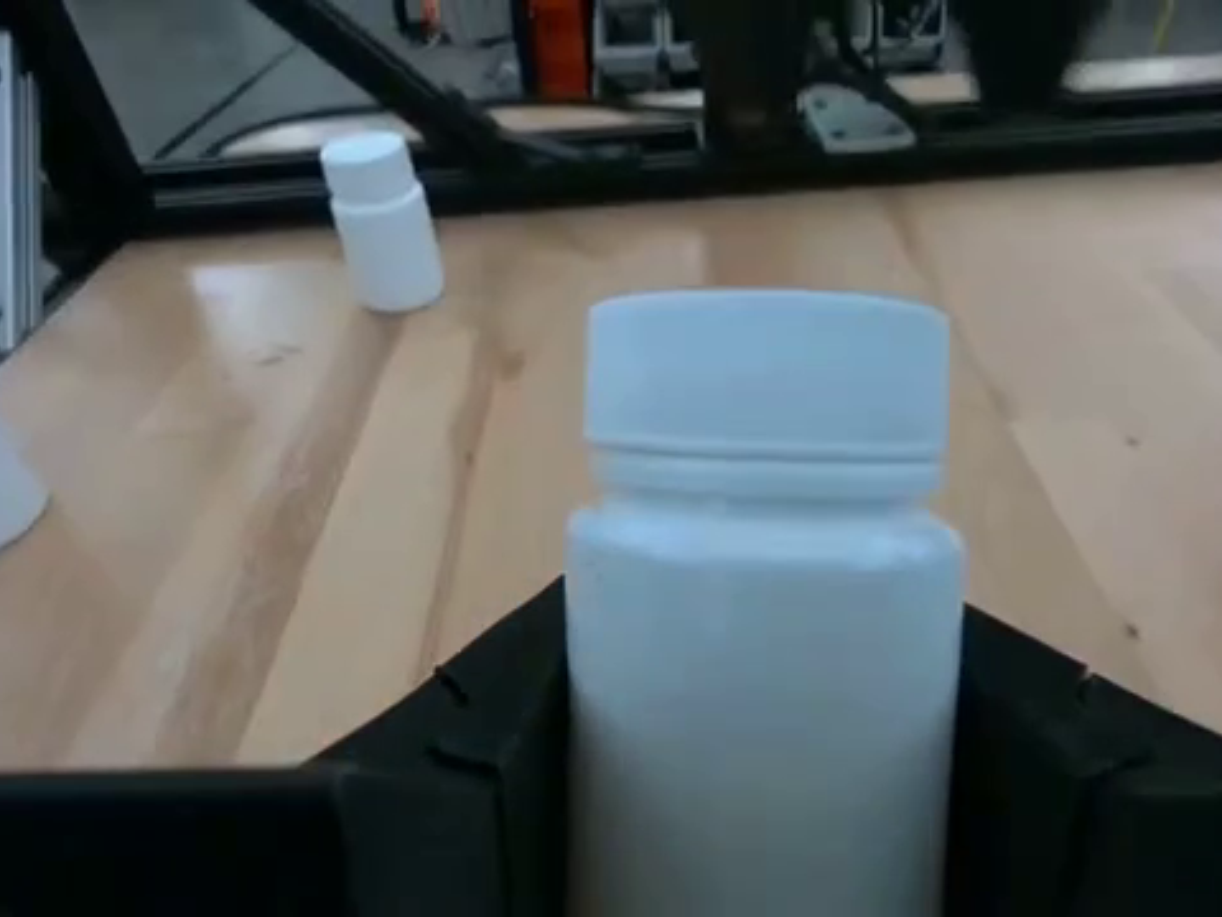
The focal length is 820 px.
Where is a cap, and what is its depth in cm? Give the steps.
Position in the image: (737, 373)
Edge pixels: (589, 368), (948, 381)
Size in the image = √((948 − 589)² + (381 − 368)²) = 359 px
Physical size ≈ 3.4 cm
Distance from the camera = focal length × physical size ÷ size in the image = 820 × 3.4 ÷ 359 = 7.8 cm
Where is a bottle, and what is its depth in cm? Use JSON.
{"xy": [765, 564], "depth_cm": 6.8}
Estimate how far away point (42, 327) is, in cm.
39.5
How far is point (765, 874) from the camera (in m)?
0.071
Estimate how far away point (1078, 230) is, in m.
0.393
